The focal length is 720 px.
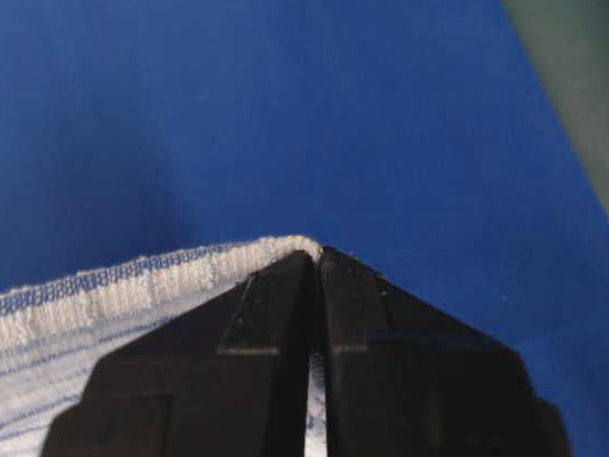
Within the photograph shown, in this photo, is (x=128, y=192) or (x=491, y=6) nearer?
(x=128, y=192)

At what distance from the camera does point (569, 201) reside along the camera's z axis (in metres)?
0.337

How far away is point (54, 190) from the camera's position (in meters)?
0.317

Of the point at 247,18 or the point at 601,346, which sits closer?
the point at 601,346

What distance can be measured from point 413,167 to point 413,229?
0.032 meters

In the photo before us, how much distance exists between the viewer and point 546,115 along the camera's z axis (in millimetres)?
356

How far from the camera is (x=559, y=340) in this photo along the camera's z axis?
1.013 feet

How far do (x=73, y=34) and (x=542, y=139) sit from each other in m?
0.234

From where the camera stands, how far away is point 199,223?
1.039 feet

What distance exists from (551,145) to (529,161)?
0.016 metres

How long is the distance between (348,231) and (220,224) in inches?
2.24

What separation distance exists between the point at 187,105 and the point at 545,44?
18.6 centimetres

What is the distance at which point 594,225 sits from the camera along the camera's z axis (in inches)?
13.10

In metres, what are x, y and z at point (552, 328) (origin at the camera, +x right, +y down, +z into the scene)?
(0.108, 0.044, 0.311)

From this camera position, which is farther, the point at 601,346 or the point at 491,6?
the point at 491,6

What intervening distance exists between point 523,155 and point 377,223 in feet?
0.271

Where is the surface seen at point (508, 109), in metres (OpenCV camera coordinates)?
(0.101, -0.059, 0.355)

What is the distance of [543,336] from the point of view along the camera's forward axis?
1.014 feet

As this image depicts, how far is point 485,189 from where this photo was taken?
1.103ft

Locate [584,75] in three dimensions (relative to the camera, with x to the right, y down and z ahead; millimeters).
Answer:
(141, -77, 361)

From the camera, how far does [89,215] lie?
31.4cm
